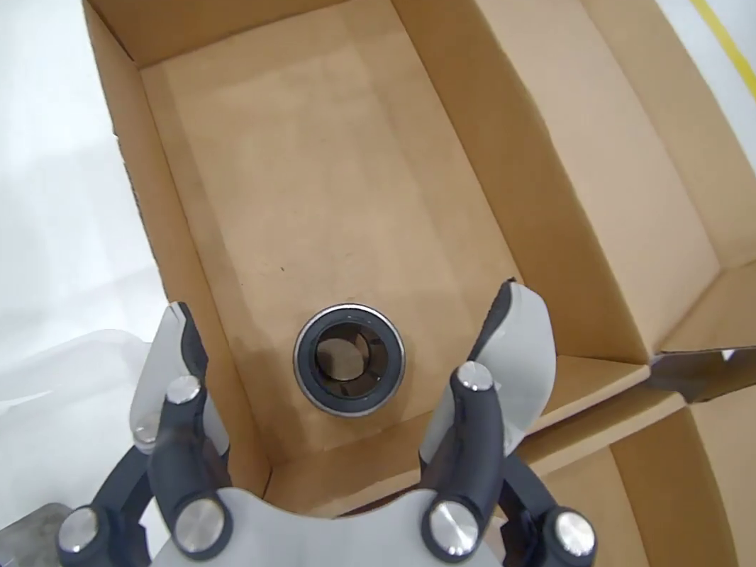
Operator: Width of the round black-and-silver bearing at <349, 352> please. In cm, please. Tell me briefly.
Robot: Close to 5.1 cm.
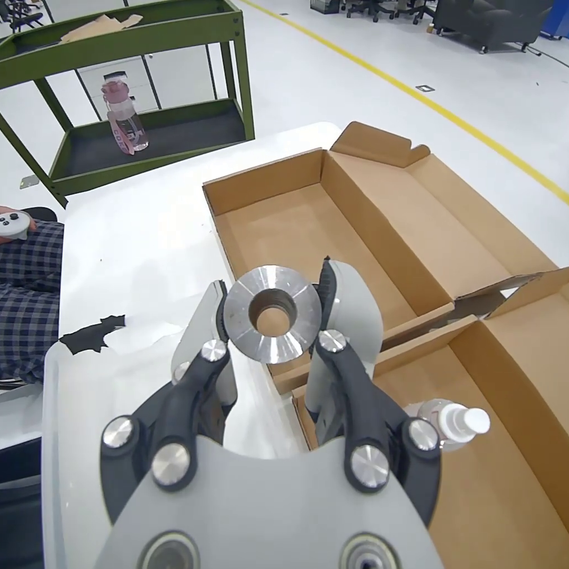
Operator: Width of the bottle at <127, 129> please. In cm, please. Tell me briefly.
Robot: Close to 8.7 cm.
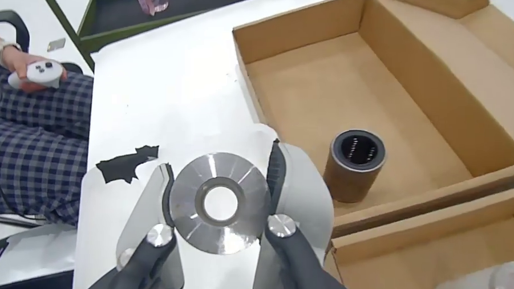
Operator: Width of the metal cylinder at <357, 154> please. In cm, please. Tell me briefly.
Robot: Close to 4.7 cm.
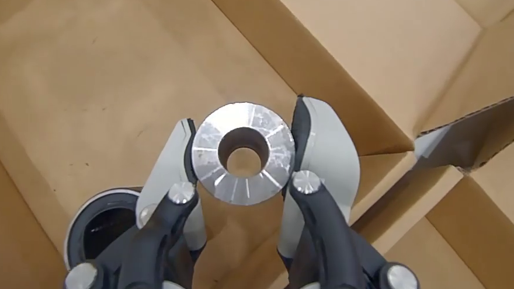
Operator: Width of the shiny round metal disc at <233, 126> please. In cm, please. Tell me briefly.
Robot: Close to 3.9 cm.
